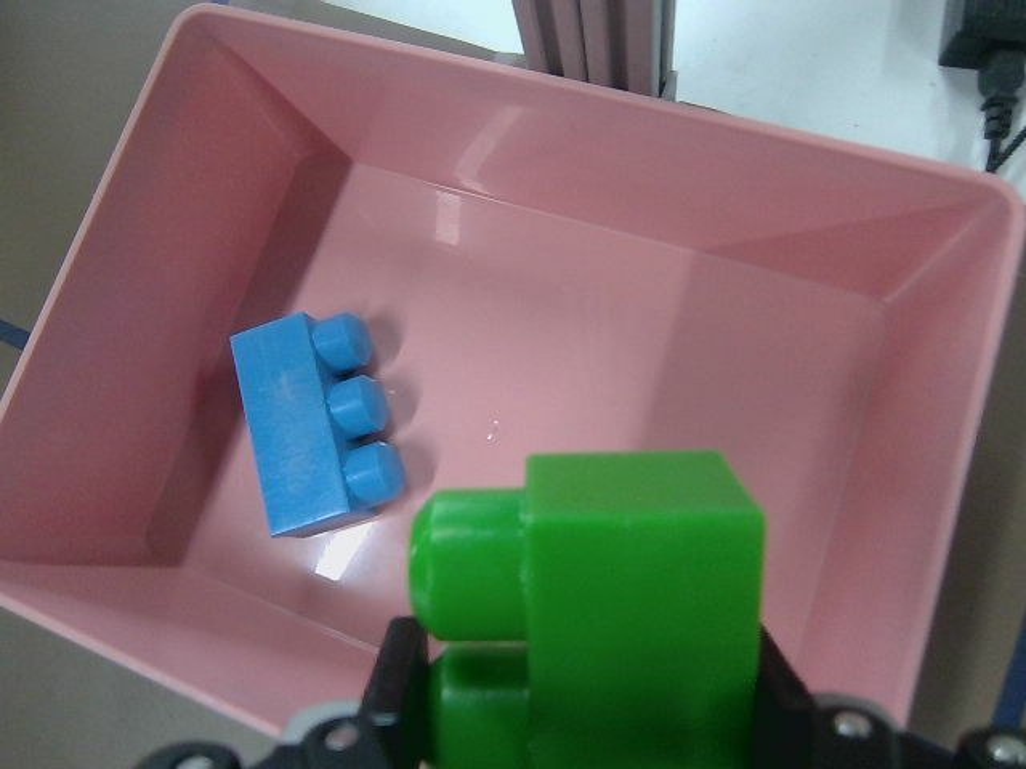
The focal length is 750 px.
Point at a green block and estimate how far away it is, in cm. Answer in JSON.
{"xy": [618, 567], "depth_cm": 11.5}
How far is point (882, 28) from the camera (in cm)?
44.8
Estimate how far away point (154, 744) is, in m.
0.347
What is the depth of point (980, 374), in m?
0.225
